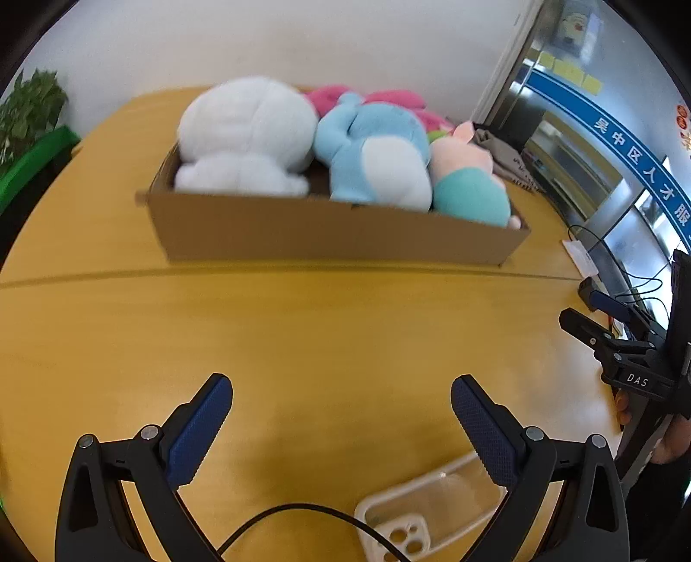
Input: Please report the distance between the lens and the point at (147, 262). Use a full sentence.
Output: The point at (147, 262) sits 8.7 inches from the camera.
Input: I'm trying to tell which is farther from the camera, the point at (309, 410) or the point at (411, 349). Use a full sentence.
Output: Looking at the point at (309, 410) and the point at (411, 349), the one further back is the point at (411, 349).
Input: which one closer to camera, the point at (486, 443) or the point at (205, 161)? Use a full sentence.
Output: From the camera's viewpoint, the closer of the point at (486, 443) and the point at (205, 161) is the point at (486, 443).
